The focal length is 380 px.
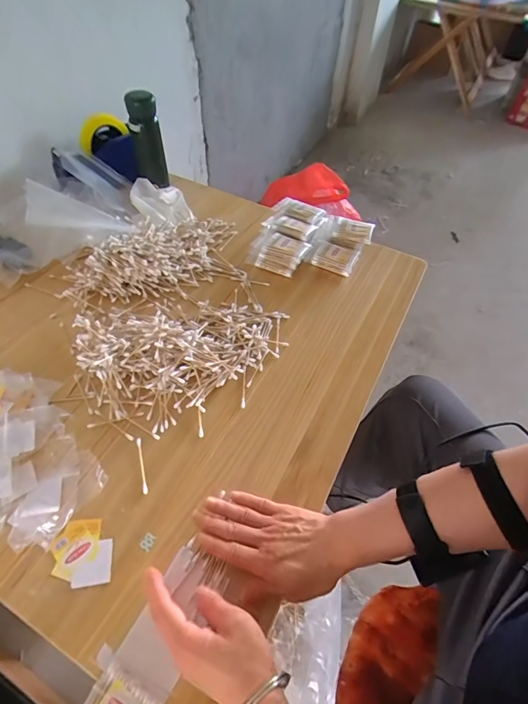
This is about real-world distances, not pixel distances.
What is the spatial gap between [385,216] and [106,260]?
143.0 centimetres

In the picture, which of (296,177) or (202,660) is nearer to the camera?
(202,660)

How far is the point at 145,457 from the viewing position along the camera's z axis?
506 mm

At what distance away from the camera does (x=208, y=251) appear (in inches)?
30.23

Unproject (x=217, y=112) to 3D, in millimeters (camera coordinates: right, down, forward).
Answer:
(-159, -824, 1297)

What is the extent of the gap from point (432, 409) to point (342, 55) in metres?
2.150

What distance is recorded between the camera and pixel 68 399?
555 mm

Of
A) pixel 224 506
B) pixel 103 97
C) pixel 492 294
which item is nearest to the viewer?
pixel 224 506

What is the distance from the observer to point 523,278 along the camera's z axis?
1.497 metres

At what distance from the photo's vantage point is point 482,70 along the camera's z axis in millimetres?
2058

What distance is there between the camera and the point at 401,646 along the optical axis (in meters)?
0.457

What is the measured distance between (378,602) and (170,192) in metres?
0.833

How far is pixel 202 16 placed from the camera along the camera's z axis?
1046 millimetres

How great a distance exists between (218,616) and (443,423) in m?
0.412

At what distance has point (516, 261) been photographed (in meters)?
1.518

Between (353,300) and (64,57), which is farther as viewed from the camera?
(64,57)

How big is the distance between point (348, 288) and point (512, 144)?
1768 millimetres

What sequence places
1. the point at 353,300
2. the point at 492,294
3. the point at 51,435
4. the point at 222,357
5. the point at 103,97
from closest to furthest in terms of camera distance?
the point at 51,435 < the point at 222,357 < the point at 353,300 < the point at 103,97 < the point at 492,294

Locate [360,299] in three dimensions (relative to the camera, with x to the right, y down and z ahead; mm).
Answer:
(187, -102, 733)

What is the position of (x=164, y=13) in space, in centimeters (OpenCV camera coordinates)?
(-25.0, -85.2, 95.2)

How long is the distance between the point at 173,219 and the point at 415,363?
0.940 m

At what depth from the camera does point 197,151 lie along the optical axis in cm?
127.1
